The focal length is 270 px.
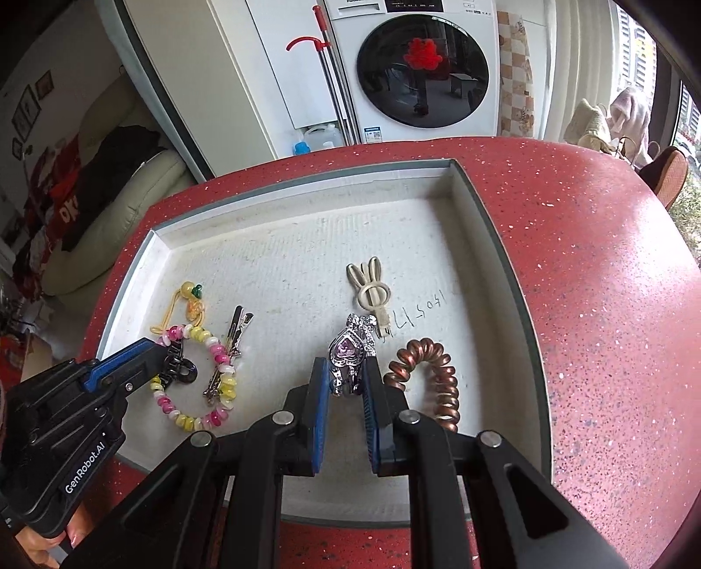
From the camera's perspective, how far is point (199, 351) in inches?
6.53

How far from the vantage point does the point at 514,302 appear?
0.358ft

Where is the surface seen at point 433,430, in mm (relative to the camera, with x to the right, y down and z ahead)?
(26, 38, 68)

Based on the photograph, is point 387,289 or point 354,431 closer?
point 354,431

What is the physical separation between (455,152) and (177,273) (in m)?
0.30

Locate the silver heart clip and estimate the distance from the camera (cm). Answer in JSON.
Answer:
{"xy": [348, 357], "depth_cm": 12.9}

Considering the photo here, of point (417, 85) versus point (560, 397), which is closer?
point (560, 397)

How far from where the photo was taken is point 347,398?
13.0 centimetres

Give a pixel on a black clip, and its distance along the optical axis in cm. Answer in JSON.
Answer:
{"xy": [182, 370], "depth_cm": 14.9}

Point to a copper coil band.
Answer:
(436, 378)

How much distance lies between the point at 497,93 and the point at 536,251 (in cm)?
106.7

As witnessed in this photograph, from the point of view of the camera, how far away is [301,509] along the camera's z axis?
10.4cm

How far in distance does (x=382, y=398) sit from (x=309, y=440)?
29 millimetres

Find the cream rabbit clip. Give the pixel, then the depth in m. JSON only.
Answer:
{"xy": [370, 289], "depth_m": 0.157}

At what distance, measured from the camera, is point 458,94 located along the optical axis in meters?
0.74

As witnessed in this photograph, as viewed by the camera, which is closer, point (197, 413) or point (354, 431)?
point (354, 431)

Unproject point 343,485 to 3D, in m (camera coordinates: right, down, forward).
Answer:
(0.000, 0.090, 0.108)

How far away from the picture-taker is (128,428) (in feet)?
0.47

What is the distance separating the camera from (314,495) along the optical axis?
10.7 centimetres

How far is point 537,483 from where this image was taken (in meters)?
0.04

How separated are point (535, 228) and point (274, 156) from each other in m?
0.84
